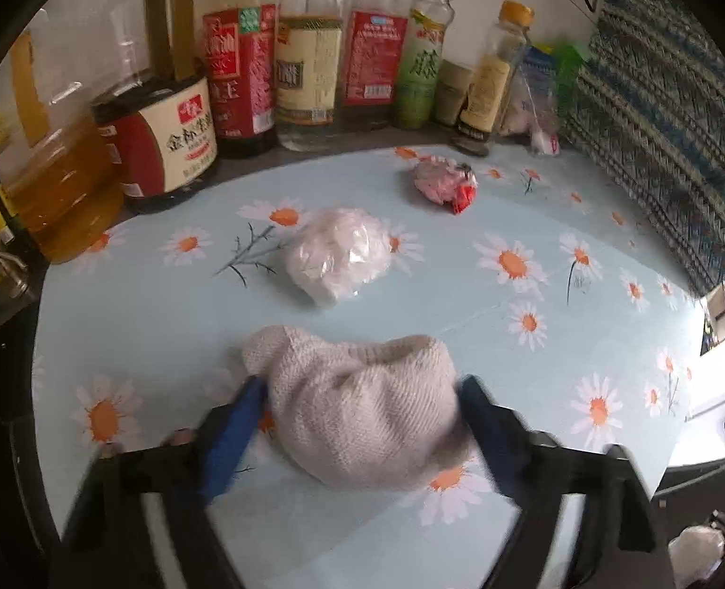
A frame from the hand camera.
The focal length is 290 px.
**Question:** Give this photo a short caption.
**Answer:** Robot gripper reaching over a flowery surface

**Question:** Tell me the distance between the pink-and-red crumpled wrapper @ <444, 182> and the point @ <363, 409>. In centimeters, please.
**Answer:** In the real scene, the pink-and-red crumpled wrapper @ <444, 182> and the point @ <363, 409> are separated by 17.7 cm, point to point.

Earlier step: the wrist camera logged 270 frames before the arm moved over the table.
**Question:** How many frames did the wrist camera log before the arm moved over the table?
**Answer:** The wrist camera logged 270 frames.

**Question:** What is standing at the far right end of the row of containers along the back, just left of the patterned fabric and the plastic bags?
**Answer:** A bottle with an orange cap

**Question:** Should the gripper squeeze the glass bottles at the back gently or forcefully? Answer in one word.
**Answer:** Gently

